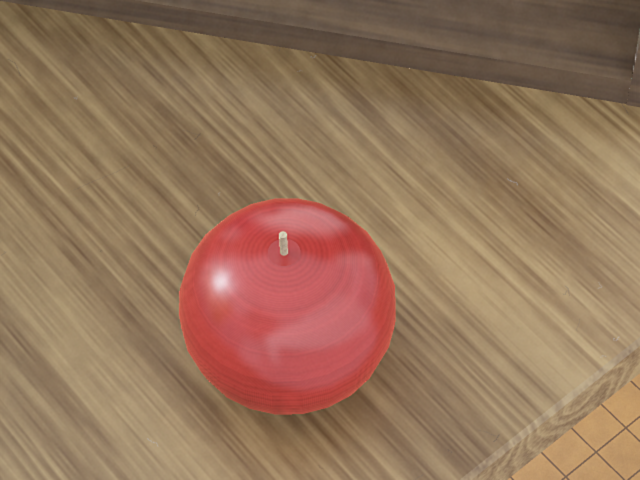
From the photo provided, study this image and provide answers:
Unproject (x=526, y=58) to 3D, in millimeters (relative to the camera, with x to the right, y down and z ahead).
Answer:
(79, -69, 656)

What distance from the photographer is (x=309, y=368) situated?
0.55m

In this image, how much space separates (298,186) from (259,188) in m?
0.01

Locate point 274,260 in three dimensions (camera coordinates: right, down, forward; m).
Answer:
(-0.014, 0.007, 0.545)

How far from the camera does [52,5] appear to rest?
27.18 inches

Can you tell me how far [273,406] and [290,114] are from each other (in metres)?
0.14

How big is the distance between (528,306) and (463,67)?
0.11 meters

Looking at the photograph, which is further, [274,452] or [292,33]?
[292,33]

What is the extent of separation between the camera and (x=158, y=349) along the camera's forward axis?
0.60 m

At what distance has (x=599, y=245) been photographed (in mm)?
626

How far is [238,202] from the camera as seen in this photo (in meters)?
0.64

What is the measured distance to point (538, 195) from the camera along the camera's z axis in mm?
638

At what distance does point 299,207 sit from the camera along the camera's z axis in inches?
22.16

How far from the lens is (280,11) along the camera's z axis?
0.67 metres

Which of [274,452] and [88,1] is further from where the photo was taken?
[88,1]

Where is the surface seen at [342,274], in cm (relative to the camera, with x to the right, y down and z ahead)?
(0.7, 1.1, 54.7)

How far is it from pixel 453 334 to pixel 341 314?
0.246 ft

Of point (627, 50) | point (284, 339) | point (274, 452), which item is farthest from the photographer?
point (627, 50)

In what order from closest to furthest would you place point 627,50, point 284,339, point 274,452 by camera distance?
1. point 284,339
2. point 274,452
3. point 627,50

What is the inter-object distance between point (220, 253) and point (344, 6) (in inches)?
6.23

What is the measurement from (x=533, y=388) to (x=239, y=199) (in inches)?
5.18

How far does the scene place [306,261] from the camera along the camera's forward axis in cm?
54.6
